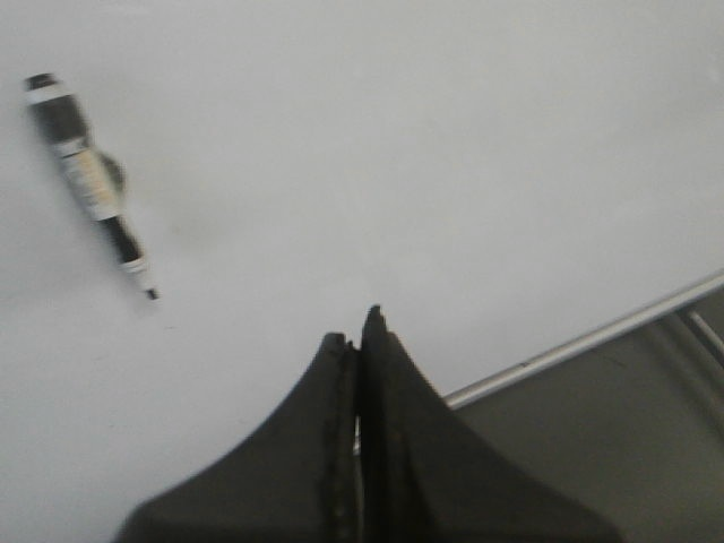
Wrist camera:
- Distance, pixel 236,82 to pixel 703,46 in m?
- approx 0.371 m
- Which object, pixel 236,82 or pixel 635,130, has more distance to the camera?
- The farther one is pixel 635,130.
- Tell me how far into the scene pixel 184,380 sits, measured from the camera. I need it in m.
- Looks like 0.395 m.
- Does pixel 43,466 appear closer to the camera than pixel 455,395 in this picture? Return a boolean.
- True
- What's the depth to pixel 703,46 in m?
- The camera is 0.448 m from pixel 703,46.
